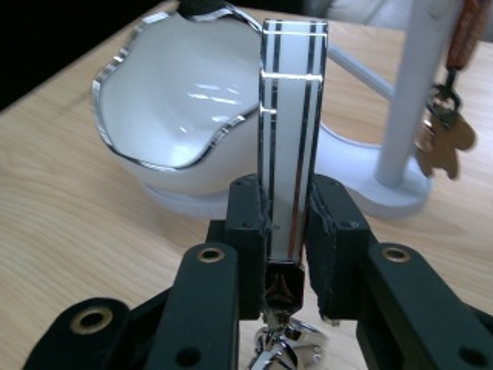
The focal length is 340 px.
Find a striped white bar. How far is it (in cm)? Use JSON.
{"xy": [281, 158], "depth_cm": 8.7}
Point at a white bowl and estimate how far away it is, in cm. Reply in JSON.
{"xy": [176, 100], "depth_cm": 27.9}
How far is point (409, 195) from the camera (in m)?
0.229
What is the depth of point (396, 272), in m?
0.065
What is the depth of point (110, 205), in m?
0.274
